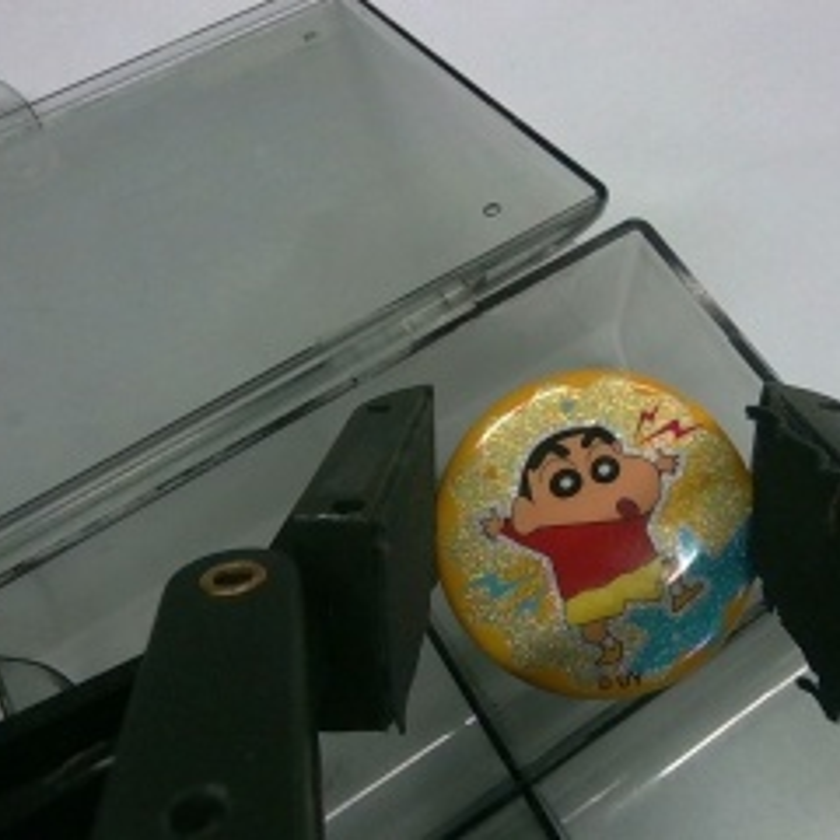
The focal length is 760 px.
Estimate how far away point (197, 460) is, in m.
0.154
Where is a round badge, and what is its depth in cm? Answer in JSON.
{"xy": [593, 498], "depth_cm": 9.0}
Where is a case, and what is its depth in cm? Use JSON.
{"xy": [201, 250], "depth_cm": 17.1}
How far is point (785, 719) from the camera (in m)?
0.137
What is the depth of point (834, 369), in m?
0.163
